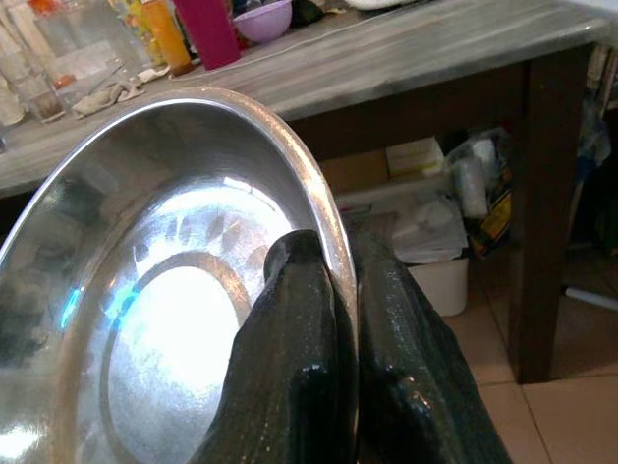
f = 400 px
Operator: Estimate the real-world distance between point (84, 367) and point (53, 447).
Robot: 29 millimeters
Operator: Report the depth value at point (84, 367).
Robot: 164 millimeters
Operator: Distance of point (321, 207) from the lens?
Robot: 85 millimeters
Operator: which of point (305, 266) and point (79, 123) does the camera see from farther away
Robot: point (79, 123)
Operator: How far back from the lens is point (181, 41)?
Robot: 845 millimeters
